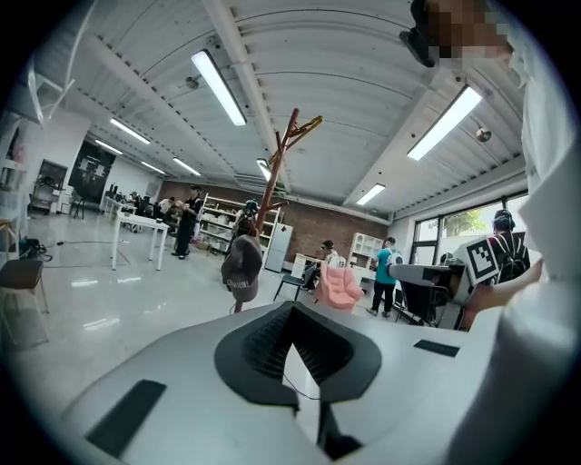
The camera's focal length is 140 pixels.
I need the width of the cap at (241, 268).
Approx. 12.9 centimeters

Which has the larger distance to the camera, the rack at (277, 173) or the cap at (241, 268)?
The rack

